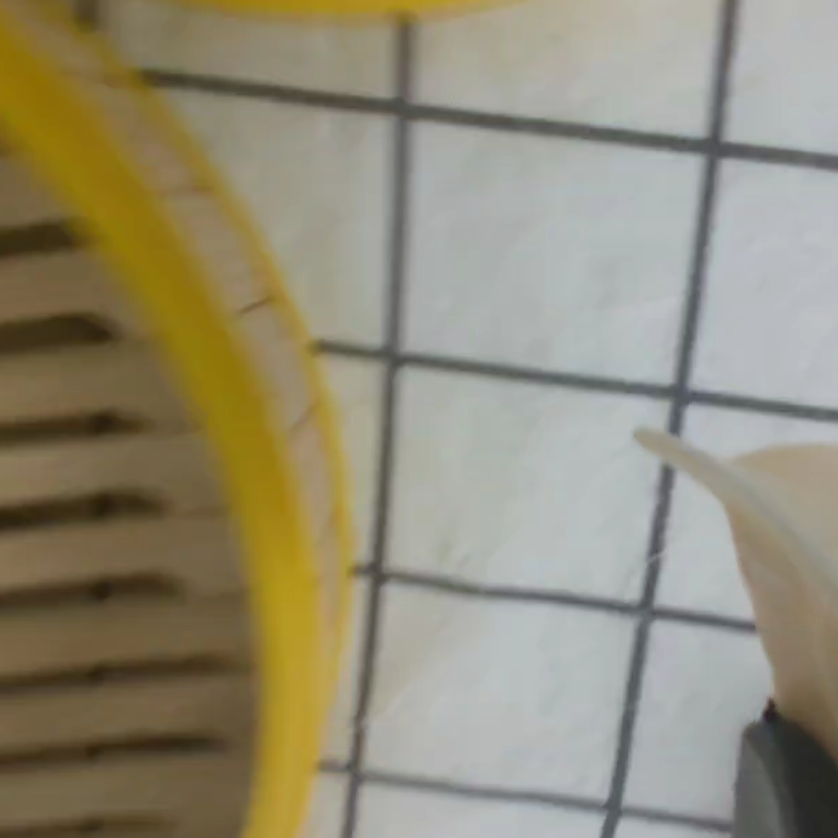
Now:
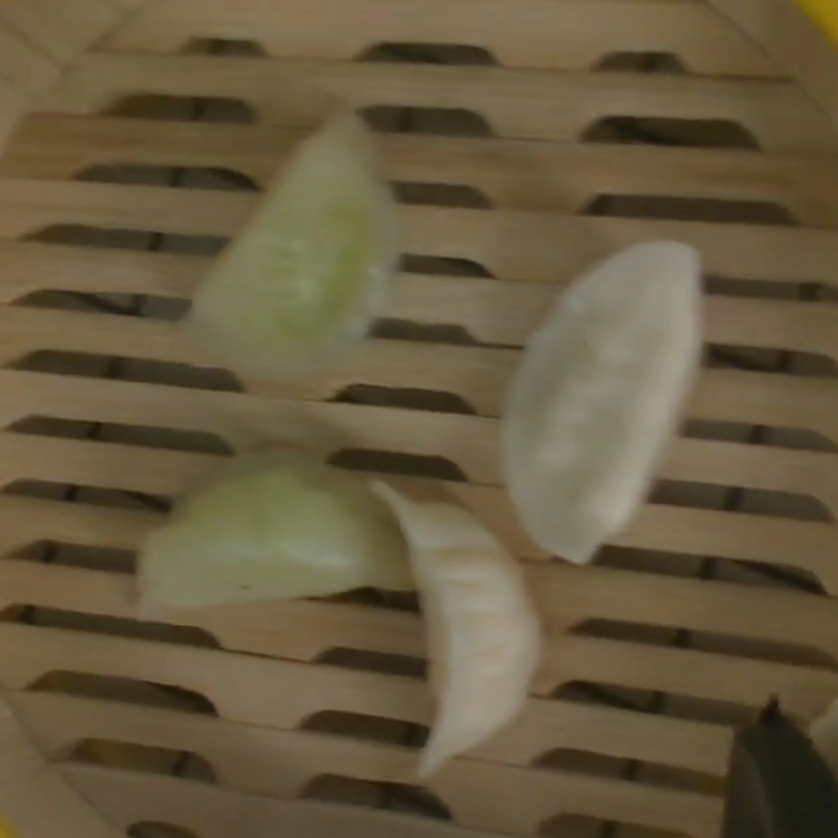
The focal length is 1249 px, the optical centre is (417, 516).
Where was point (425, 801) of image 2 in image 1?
out of view
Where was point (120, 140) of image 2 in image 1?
out of view
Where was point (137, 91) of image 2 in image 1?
out of view
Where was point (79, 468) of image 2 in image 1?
out of view
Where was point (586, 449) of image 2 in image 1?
out of view
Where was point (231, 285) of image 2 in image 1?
out of view
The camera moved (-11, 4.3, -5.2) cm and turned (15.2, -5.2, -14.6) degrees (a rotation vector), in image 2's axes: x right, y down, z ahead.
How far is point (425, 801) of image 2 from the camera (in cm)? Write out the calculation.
Match in image 1: out of view, so can't triangulate
Depth ≈ 26.1 cm
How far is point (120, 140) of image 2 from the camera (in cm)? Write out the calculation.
Match in image 1: out of view, so can't triangulate
Depth ≈ 27.4 cm
